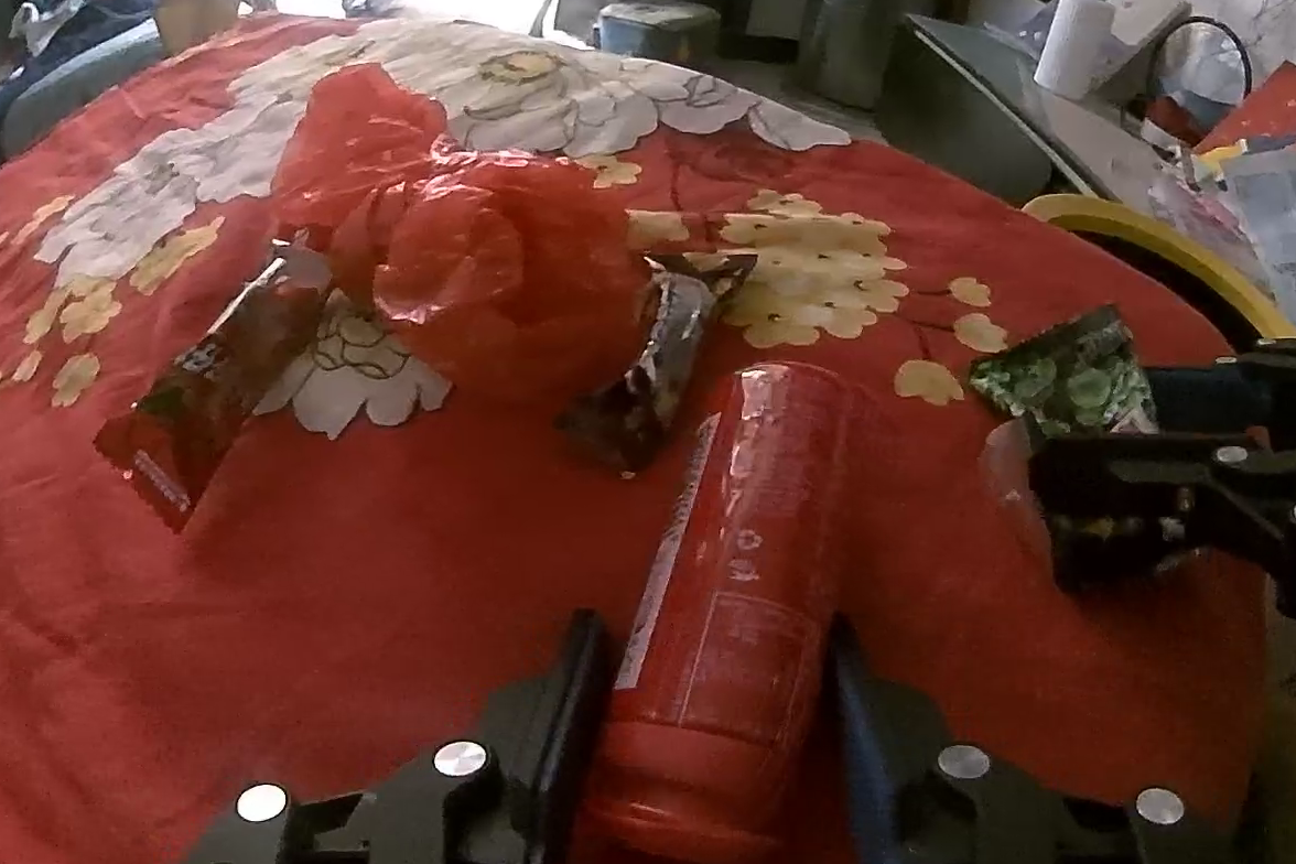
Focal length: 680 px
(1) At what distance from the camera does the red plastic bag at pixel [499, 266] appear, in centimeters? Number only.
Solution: 12.5
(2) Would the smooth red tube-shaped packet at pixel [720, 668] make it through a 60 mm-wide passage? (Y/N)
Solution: Y
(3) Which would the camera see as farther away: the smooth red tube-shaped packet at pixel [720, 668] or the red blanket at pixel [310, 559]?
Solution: red blanket
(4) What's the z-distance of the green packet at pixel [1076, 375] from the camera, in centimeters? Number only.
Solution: 15.8
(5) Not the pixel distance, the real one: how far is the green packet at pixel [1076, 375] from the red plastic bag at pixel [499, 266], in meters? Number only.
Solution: 0.141
